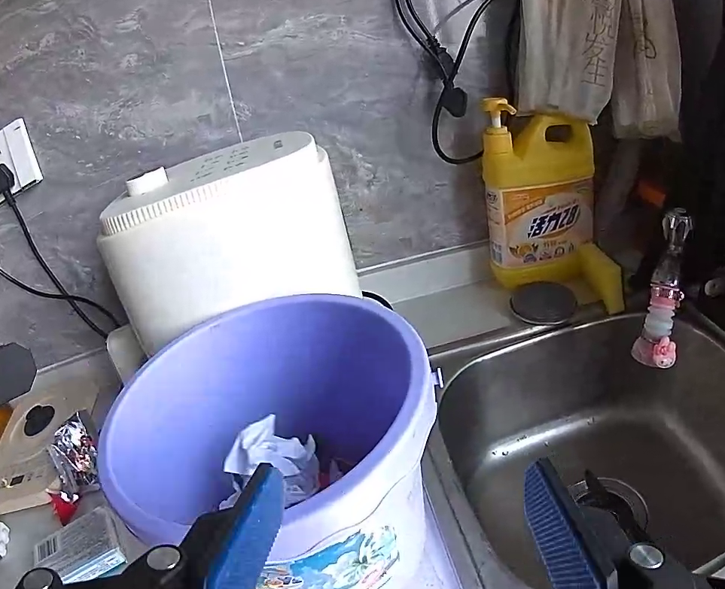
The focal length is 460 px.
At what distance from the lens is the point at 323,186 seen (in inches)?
13.55

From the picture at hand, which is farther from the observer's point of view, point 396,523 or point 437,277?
point 437,277

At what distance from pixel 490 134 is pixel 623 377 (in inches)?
13.81

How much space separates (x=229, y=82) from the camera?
47.5 cm

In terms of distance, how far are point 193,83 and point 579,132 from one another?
0.454 m

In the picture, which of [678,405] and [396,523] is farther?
[678,405]

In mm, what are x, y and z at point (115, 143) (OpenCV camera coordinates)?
(-295, -186, 476)

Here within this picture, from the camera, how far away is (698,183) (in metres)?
0.457

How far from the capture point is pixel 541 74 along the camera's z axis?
1.491 feet

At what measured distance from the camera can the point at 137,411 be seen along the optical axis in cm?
26.5

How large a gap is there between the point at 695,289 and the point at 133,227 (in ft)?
1.906

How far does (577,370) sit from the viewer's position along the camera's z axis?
521 millimetres

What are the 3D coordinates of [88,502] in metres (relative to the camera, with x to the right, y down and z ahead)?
(-0.304, 0.212, 0.401)

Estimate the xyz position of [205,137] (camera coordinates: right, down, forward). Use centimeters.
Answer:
(-18.4, -18.6, 49.8)

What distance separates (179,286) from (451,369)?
293 mm

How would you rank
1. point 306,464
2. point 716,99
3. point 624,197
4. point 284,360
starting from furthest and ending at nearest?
point 624,197, point 716,99, point 284,360, point 306,464

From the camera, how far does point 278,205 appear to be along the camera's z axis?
0.319 meters

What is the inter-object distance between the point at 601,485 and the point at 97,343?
695 mm

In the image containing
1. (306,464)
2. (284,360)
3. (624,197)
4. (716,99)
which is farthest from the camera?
(624,197)

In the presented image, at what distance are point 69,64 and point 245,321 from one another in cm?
41.1

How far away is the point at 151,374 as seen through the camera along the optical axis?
28.4cm

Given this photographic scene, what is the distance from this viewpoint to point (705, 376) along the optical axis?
43.0 cm

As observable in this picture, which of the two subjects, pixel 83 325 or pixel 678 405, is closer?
pixel 678 405
